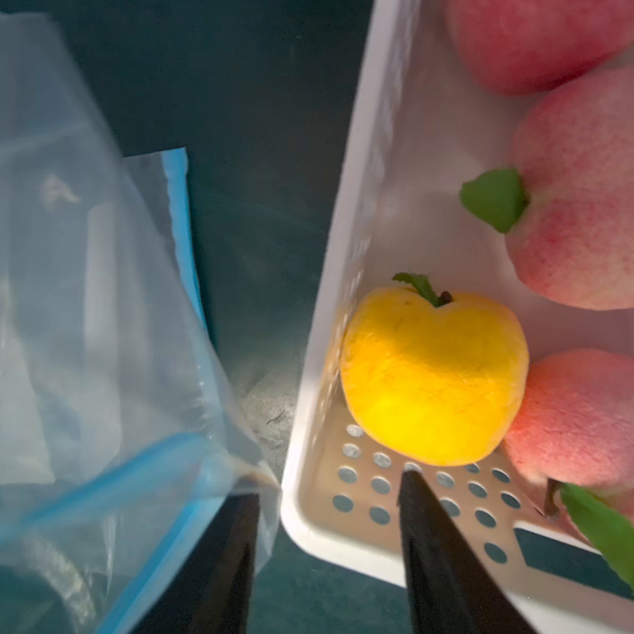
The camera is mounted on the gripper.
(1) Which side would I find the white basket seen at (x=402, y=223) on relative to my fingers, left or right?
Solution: right
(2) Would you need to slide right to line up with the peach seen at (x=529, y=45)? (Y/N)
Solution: Y
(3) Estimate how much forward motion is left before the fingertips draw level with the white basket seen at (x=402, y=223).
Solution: approx. 11.5 centimeters
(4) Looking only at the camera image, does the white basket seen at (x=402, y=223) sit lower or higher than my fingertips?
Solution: higher
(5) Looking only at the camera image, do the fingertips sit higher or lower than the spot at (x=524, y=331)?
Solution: lower
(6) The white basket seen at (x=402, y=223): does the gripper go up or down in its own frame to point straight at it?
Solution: up
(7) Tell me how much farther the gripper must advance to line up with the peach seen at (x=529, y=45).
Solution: approx. 8.1 centimeters
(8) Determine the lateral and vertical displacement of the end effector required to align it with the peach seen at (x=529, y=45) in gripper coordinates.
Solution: right: 6.8 centimeters, up: 10.6 centimeters
